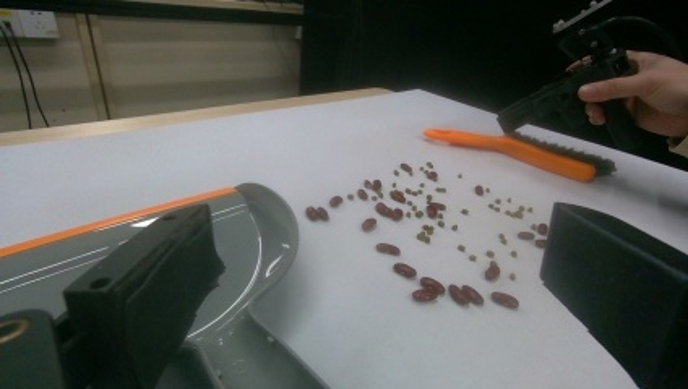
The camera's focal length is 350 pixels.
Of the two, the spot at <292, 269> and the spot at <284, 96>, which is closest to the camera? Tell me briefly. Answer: The spot at <292, 269>.
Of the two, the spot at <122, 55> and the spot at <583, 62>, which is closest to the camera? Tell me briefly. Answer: The spot at <583, 62>.
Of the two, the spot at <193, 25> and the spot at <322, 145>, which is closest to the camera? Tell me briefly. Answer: The spot at <322, 145>.
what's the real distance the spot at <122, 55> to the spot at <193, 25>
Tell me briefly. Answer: 11.6 in
